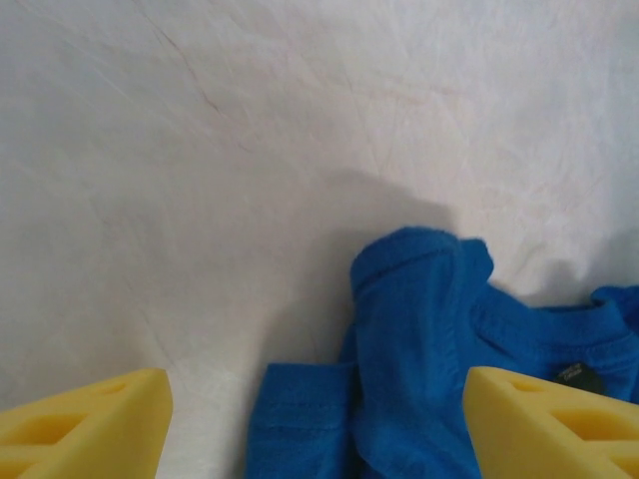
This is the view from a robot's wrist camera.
<question>checking depth order, the tiny dark tag at <577, 377> or the spot at pixel <147, 182> nearer the camera? Reply in plain English.</question>
<answer>Should be the spot at pixel <147, 182>.</answer>
<question>Give the depth of the royal-blue soft cotton t-shirt at <419, 329> relative to the camera. Reply in plain English.</question>
<answer>Depth: 11.1 cm.</answer>
<question>The spot at pixel <247, 387> — depth? Reply in plain English.</question>
<answer>The camera is 11.3 cm from the spot at pixel <247, 387>.</answer>
<question>depth from camera for the spot at pixel <542, 239>
Reply in plain English.</question>
<answer>It's roughly 17.7 cm from the lens.</answer>
